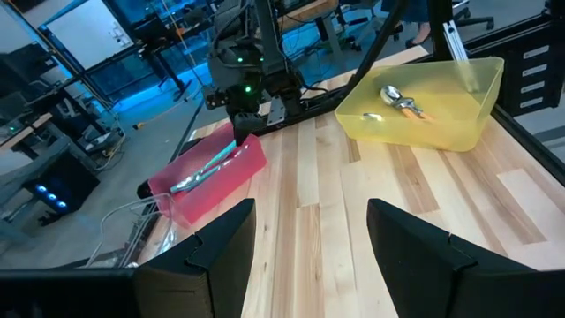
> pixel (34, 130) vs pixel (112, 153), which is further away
pixel (112, 153)
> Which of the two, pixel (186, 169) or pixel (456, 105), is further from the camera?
pixel (186, 169)
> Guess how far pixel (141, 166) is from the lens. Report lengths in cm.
310.7
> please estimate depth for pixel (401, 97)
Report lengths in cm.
61.6
